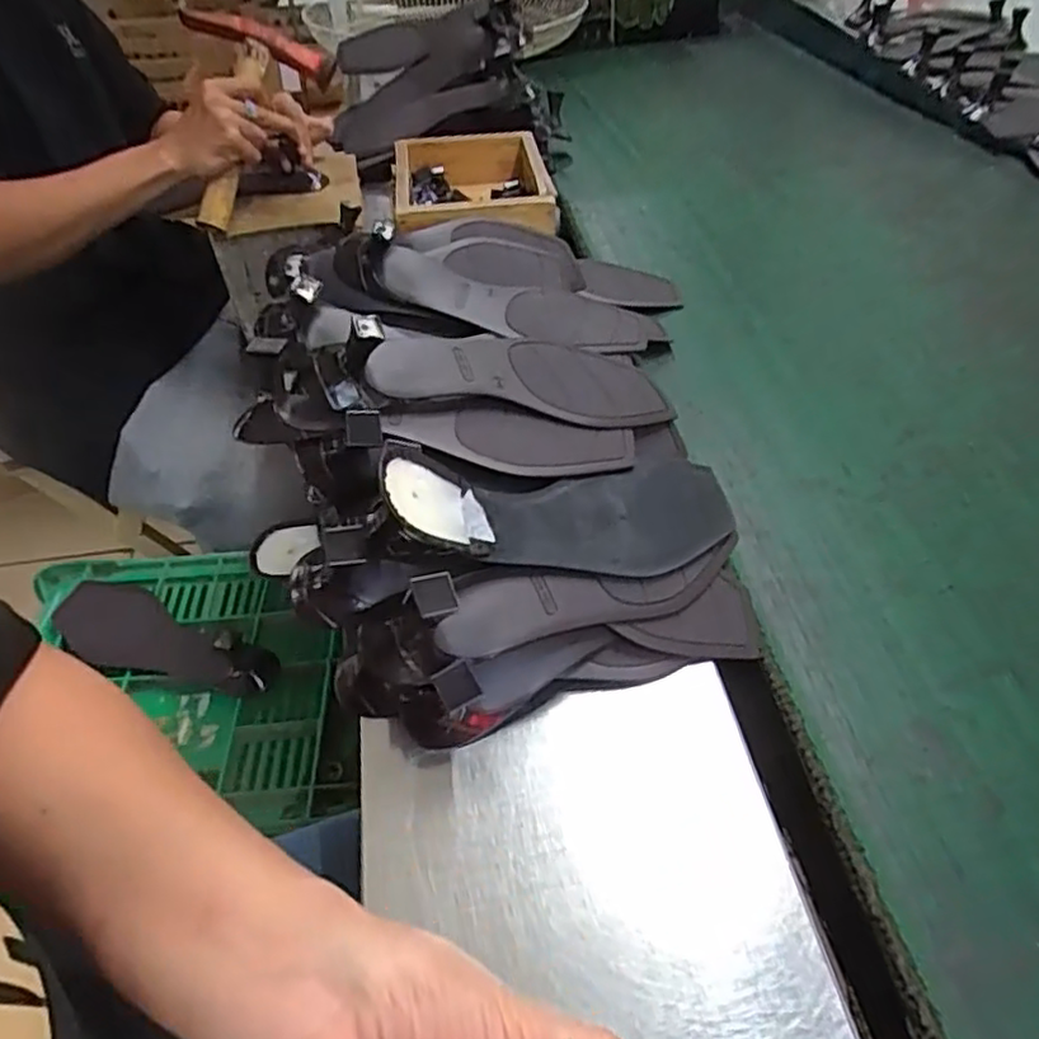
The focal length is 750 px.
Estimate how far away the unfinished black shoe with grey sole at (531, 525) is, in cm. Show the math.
Edge pixels: (368, 517), (735, 533)
Actual span ≈ 20.3 cm
Span in pixels = √((735 - 368)² + (533 - 517)²) = 367 px
Depth = focal length × actual span / span in pixels = 750 × 20.3 / 367 = 41.5 cm
